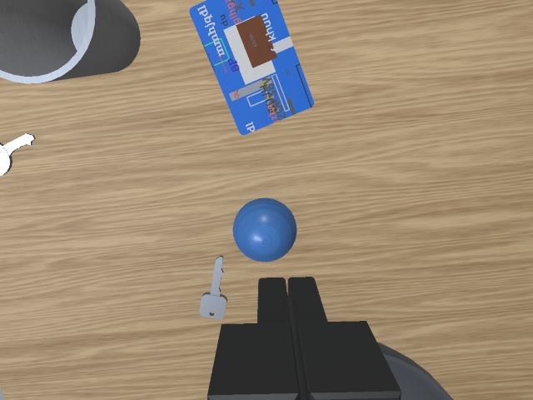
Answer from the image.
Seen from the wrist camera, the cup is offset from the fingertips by 13.3 cm to the left.
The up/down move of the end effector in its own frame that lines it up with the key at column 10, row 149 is 5.2 cm up.
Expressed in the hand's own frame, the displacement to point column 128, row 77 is 9.9 cm to the left, 10.0 cm up and 11.6 cm forward.
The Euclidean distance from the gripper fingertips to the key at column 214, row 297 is 14.0 cm.
